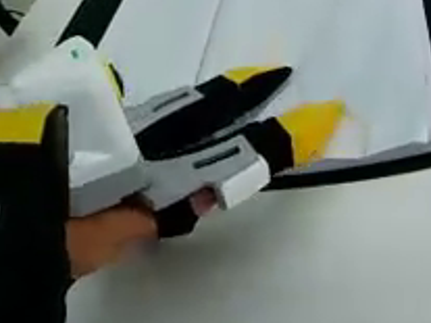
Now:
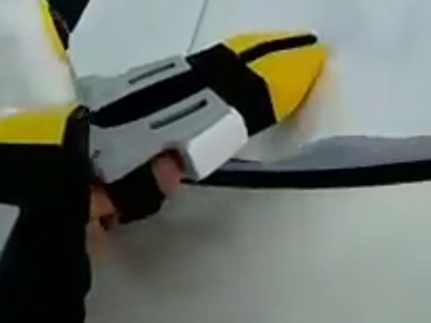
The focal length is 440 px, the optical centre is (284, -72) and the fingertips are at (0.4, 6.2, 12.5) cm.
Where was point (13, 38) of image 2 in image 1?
[89, 96]
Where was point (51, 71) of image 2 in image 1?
[120, 122]
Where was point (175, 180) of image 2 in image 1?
[209, 207]
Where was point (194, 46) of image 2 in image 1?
[199, 85]
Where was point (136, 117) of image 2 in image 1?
[176, 154]
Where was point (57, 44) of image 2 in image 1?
[119, 98]
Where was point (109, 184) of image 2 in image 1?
[156, 211]
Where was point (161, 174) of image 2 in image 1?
[197, 202]
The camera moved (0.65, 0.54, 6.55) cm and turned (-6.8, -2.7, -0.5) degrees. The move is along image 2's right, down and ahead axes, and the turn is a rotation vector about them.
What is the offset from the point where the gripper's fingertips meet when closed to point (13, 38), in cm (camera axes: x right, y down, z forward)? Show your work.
Match in image 1: (89, 96)
Lens distortion: too large to triangulate
Depth ≈ 13.3 cm
Right of the camera ≈ -9.7 cm
Down from the camera ≈ 4.0 cm
From the fingertips = (right, down, depth) − fingertips = (-9.7, 4.0, 13.3) − (0.4, 6.2, 12.5) = (-10.1, -2.2, 0.8) cm
Would the fingertips close on that exact spot? no
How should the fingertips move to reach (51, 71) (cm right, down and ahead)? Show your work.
Match in image 1: (120, 122)
Lens distortion: too large to triangulate
Depth ≈ 13.8 cm
Right of the camera ≈ -8.5 cm
Down from the camera ≈ 5.2 cm
From the fingertips = (right, down, depth) − fingertips = (-8.5, 5.2, 13.8) − (0.4, 6.2, 12.5) = (-8.9, -1.0, 1.3) cm
Would the fingertips close on that exact spot? no
